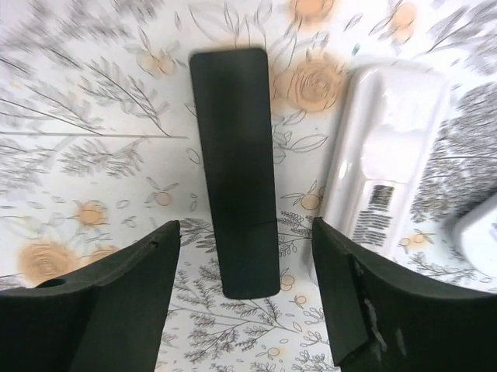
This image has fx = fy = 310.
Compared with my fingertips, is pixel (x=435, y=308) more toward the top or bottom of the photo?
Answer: bottom
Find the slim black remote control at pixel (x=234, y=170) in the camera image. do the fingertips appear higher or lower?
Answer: lower
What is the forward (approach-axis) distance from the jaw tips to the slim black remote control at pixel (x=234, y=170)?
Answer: 3.8 centimetres
